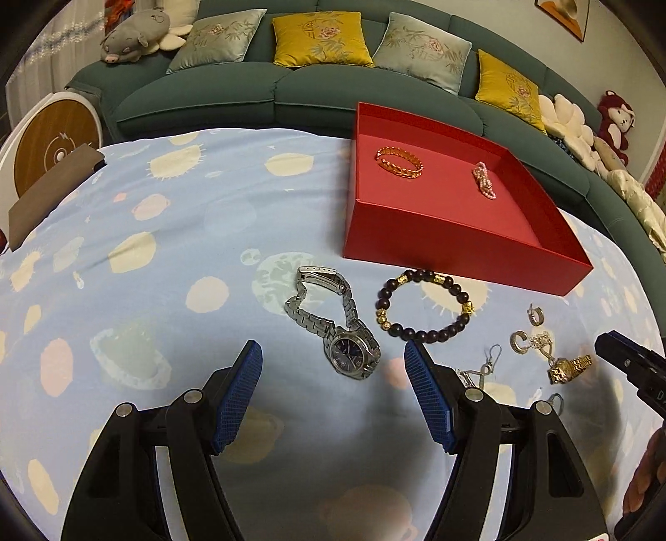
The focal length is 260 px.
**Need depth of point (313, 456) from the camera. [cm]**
10.5

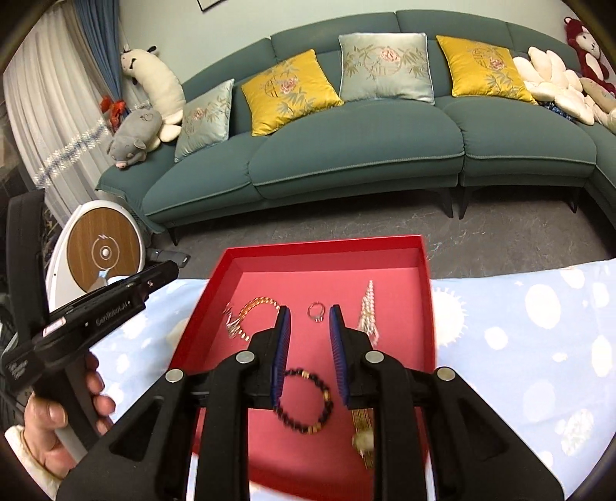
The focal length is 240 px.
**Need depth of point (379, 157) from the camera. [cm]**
62.0

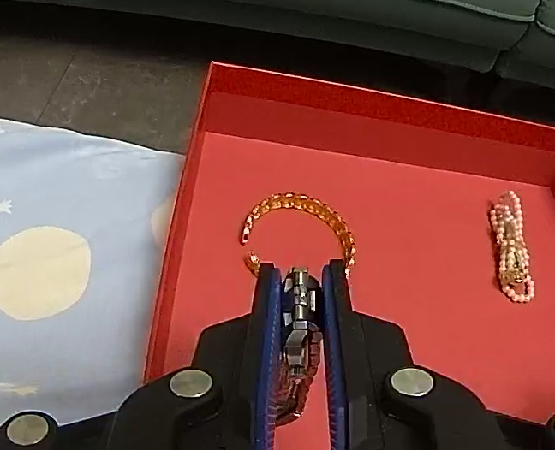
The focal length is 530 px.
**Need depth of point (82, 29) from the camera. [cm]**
98.9

